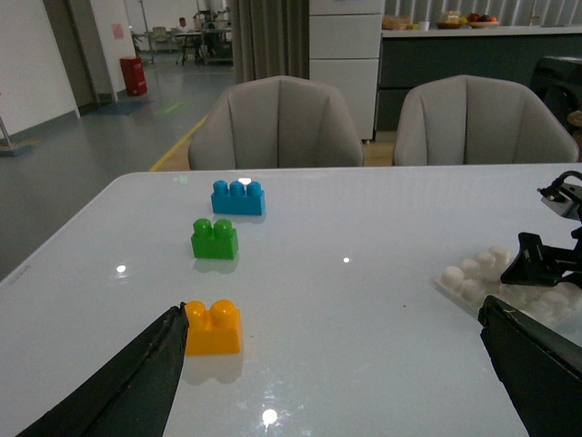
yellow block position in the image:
(214,328)
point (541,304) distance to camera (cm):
40.2
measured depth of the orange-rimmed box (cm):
Orange-rimmed box not visible.
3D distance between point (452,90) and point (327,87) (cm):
35.2
